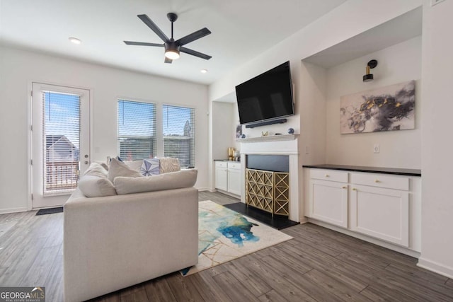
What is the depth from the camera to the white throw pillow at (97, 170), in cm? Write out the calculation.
Opposite edges: (84, 172), (107, 175)
Real size parallel to the image plane ≈ 25.7 cm
Size in the image = √((107 - 84)² + (175 - 172)²) = 23 px
Focal length ≈ 200 px
Distance = focal length × real size / size in the image = 200 × 25.7 / 23 = 223.5 cm
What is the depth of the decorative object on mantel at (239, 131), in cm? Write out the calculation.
Opposite edges: (239, 124), (239, 138)
Real size parallel to the image plane ≈ 36.3 cm
Size in the image = 138 - 124 = 14 px
Distance = focal length × real size / size in the image = 200 × 36.3 / 14 = 518.6 cm
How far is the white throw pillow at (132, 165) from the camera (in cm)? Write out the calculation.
Opposite edges: (123, 162), (142, 162)
Real size parallel to the image plane ≈ 37.8 cm
Size in the image = 142 - 123 = 19 px
Distance = focal length × real size / size in the image = 200 × 37.8 / 19 = 397.9 cm
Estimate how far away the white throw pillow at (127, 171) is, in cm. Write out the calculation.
Opposite edges: (108, 174), (141, 175)
Real size parallel to the image plane ≈ 31.6 cm
Size in the image = √((141 - 108)² + (175 - 174)²) = 33 px
Distance = focal length × real size / size in the image = 200 × 31.6 / 33 = 191.5 cm
